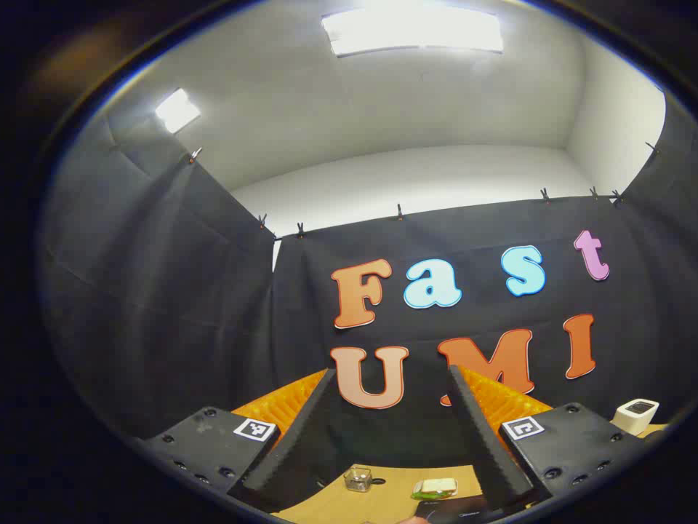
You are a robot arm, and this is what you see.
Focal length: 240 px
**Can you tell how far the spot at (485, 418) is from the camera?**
0.062 metres

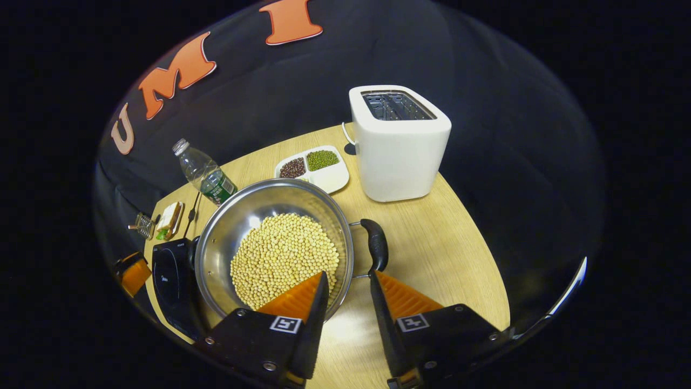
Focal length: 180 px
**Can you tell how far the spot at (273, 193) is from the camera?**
0.284 metres

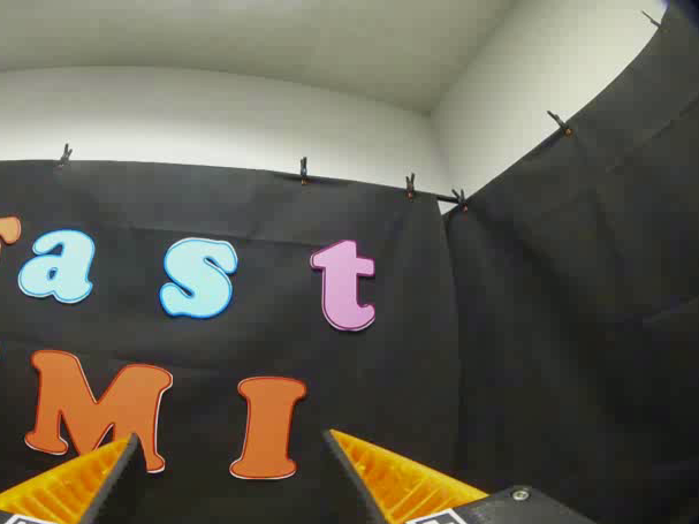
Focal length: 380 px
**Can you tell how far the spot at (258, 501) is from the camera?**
0.602 metres

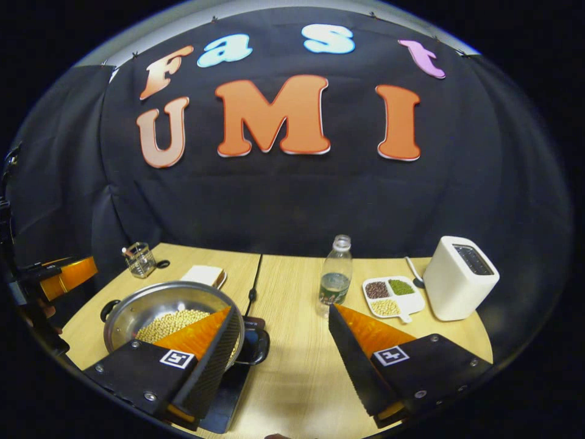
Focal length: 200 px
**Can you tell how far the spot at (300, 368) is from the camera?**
0.243 metres

